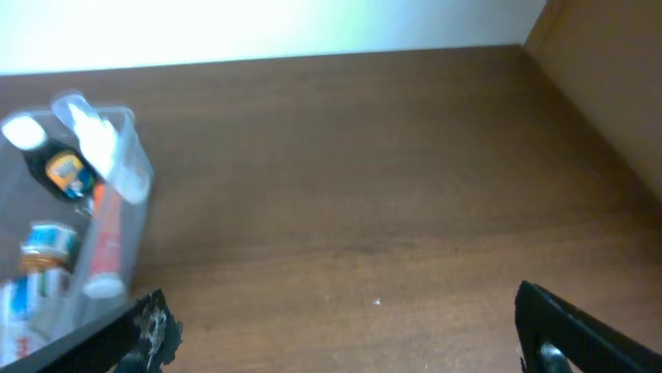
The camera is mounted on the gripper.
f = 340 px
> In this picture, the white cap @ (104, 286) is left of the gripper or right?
left
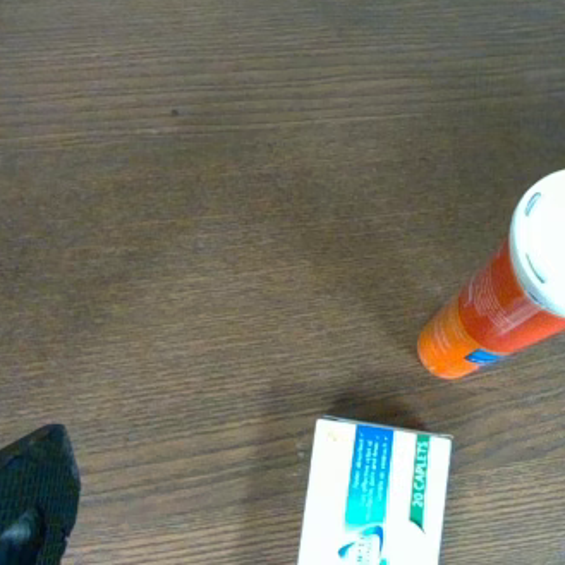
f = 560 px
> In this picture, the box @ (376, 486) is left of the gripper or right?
right
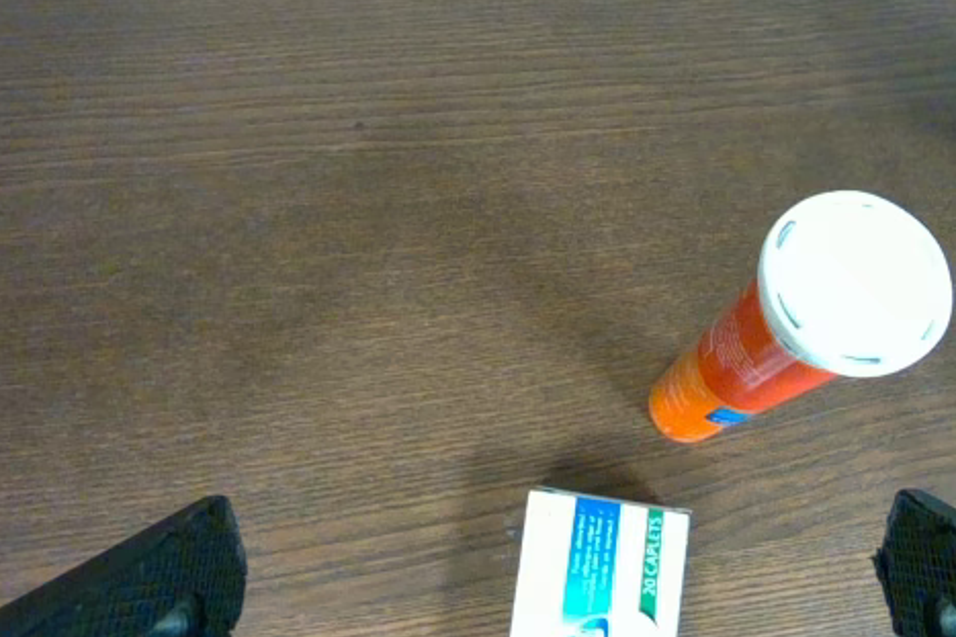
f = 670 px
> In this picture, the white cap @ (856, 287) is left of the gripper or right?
right
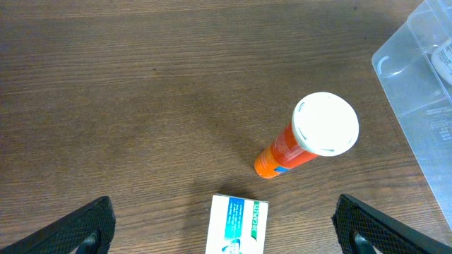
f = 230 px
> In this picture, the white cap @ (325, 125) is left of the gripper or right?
right
